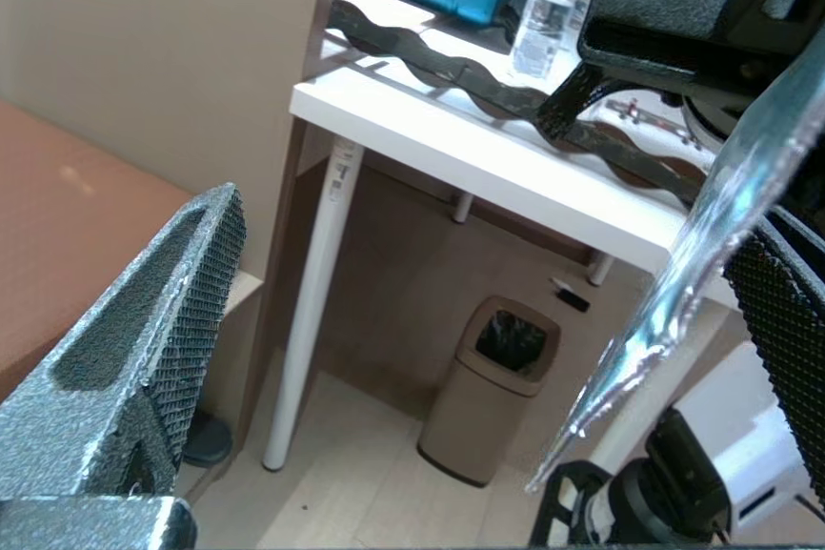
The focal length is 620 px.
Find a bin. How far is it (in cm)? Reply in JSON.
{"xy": [494, 387], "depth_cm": 104.9}
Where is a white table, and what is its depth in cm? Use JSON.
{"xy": [481, 149], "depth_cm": 67.6}
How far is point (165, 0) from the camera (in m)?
0.713
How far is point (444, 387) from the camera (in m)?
1.082
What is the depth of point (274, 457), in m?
1.038
